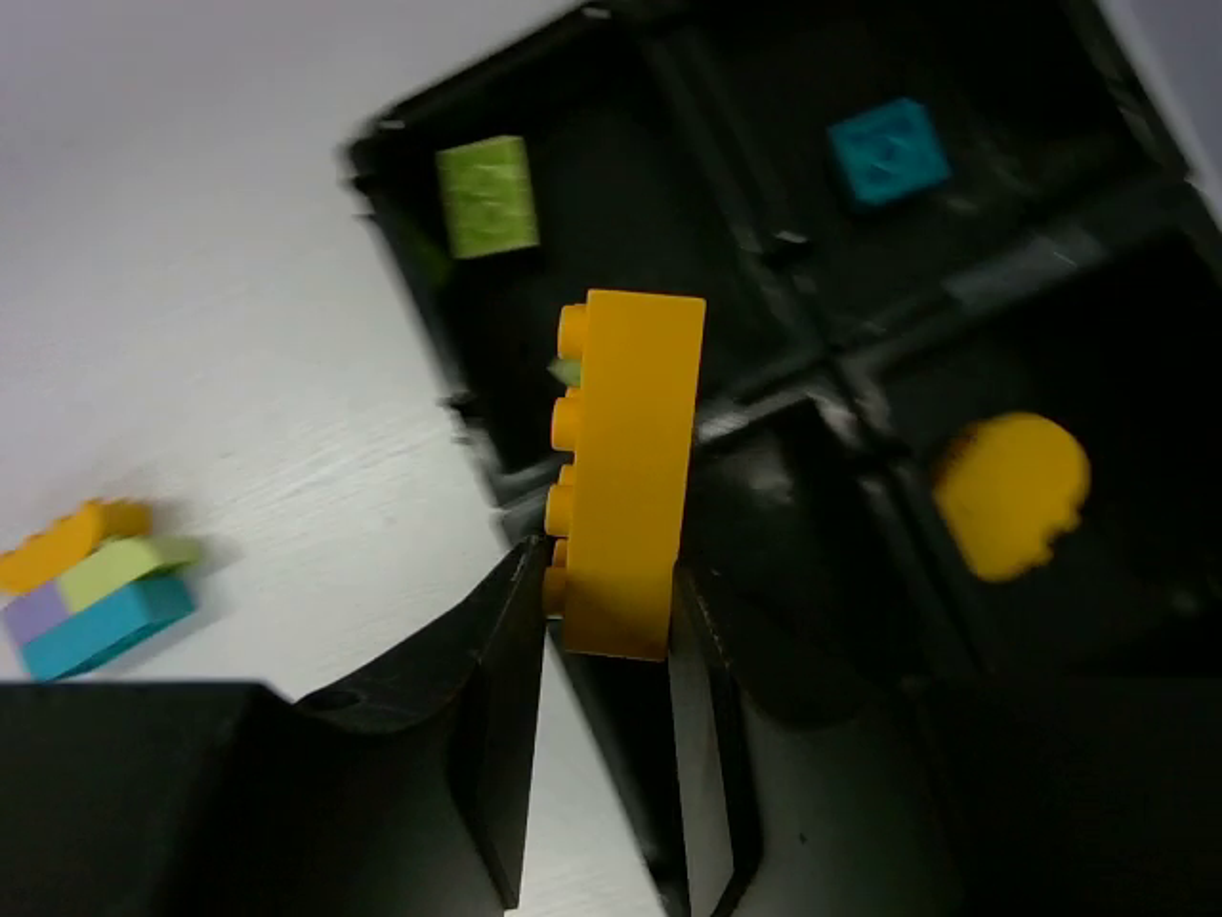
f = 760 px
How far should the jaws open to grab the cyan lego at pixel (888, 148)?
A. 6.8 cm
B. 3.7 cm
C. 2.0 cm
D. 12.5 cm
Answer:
B.
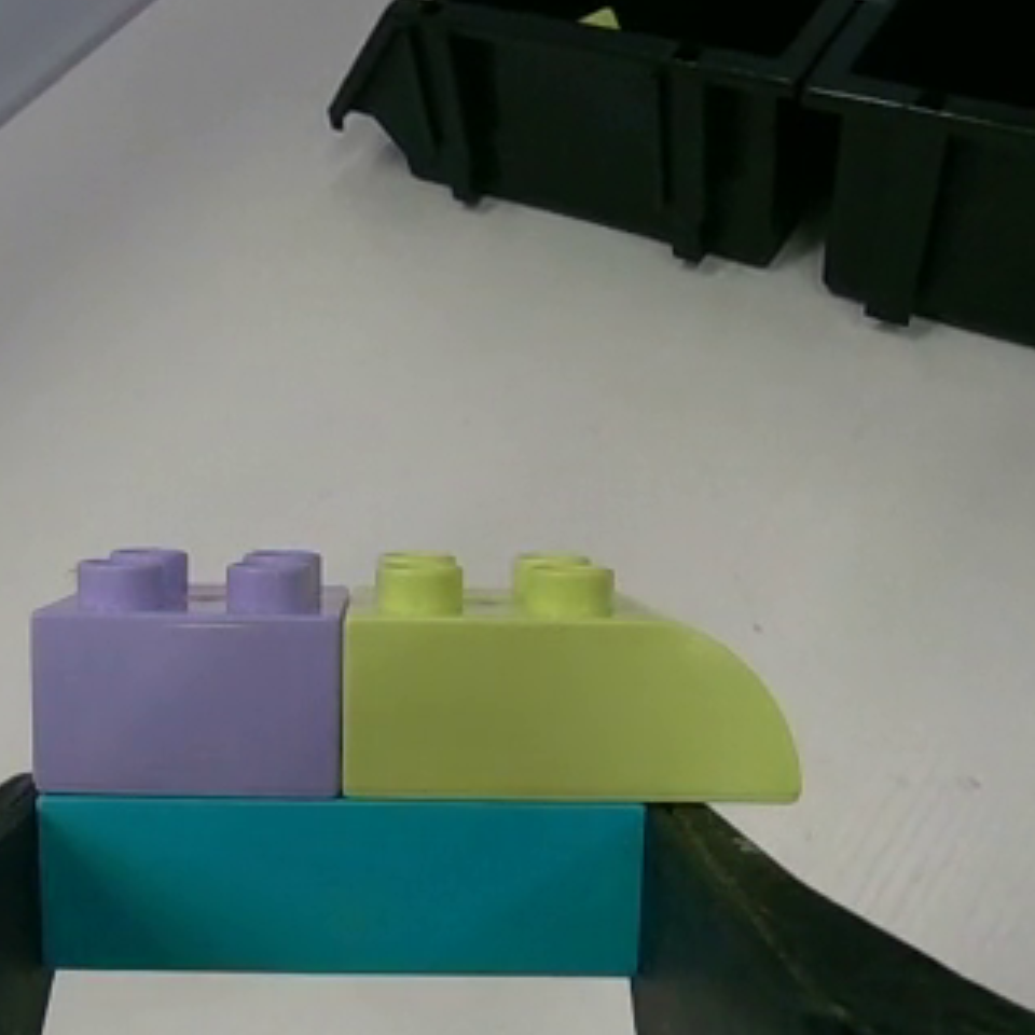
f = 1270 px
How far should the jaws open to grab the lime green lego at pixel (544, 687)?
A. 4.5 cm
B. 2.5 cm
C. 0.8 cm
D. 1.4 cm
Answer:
B.
